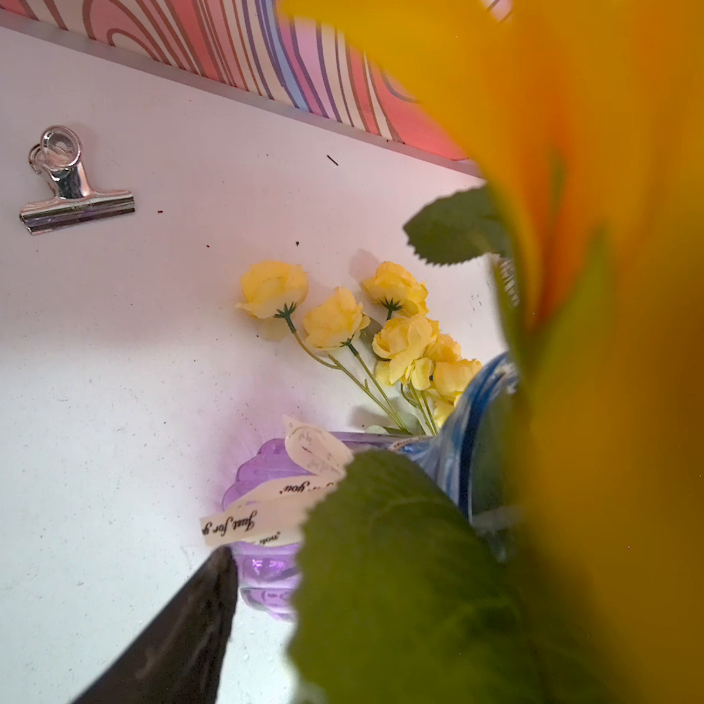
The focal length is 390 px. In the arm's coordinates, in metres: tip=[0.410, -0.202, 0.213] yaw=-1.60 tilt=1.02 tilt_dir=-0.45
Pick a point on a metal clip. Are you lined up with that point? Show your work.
Metal clip: at (73, 193)
Spot straight below the gripper: (190, 548)
Gap right in the image ~ -0.111 m
Gap up in the image ~ 0.202 m
Image right, in the arm's axes = (cos(yaw), sin(yaw)) = (cos(-1.60), sin(-1.60)) = (-0.029, -1.000)
Image up, in the arm's axes = (-sin(yaw), cos(yaw)) = (1.000, -0.029)
Move = gap right * image right + gap up * image up = -0.111 * (-0.029, -1.000) + 0.202 * (1.000, -0.029) = (0.205, 0.105) m
Goal = tip + move = (0.410, -0.202) + (0.205, 0.105) = (0.615, -0.097) m
Length of the move = sqrt(0.205**2 + 0.105**2) = 0.230 m
Lined up (within 0.02 m)? 0.230 >= 0.02, so no
